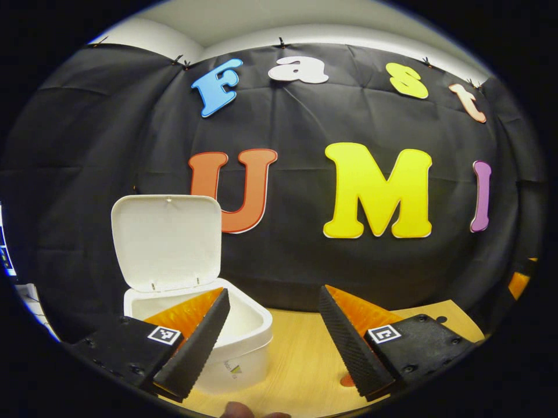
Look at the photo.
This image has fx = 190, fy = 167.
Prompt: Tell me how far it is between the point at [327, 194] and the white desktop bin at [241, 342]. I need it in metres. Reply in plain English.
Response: The point at [327, 194] and the white desktop bin at [241, 342] are 0.464 metres apart.

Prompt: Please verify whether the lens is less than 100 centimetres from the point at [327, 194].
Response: yes

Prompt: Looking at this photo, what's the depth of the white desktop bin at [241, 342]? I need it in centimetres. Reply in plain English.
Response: The depth of the white desktop bin at [241, 342] is 17.1 centimetres.

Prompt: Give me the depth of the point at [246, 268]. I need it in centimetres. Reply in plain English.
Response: From the viewpoint of this photo, the point at [246, 268] is 58.6 centimetres away.

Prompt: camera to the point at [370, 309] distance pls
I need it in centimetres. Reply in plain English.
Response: The distance from the camera to the point at [370, 309] is 9.3 centimetres.

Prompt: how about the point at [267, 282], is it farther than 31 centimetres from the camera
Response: yes

